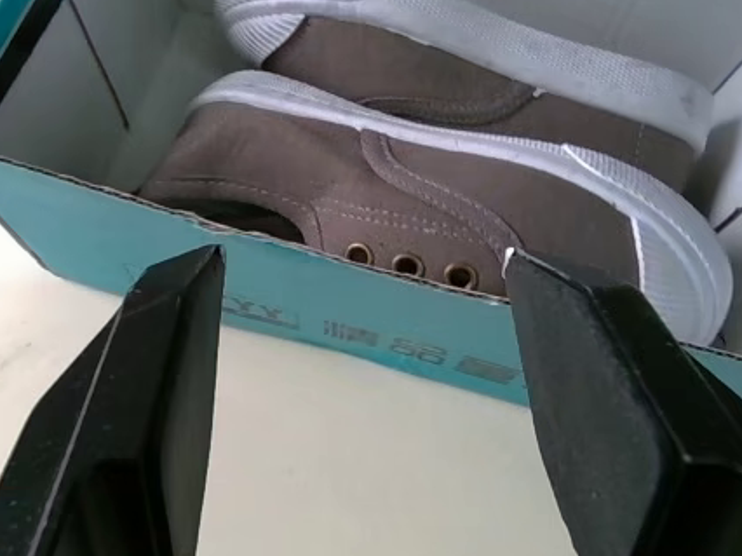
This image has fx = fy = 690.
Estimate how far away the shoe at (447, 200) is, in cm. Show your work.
Real size ~ 14.9 cm
Endpoints: (180, 137), (729, 268)
Apparent size = sqrt((729 - 180)**2 + (268 - 137)**2) = 564 px
Distance from the camera = focal length * real size / apparent size = 690 * 14.9 / 564 = 18.2 cm
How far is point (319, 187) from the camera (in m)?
0.188
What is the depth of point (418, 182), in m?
0.185
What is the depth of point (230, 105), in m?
0.199
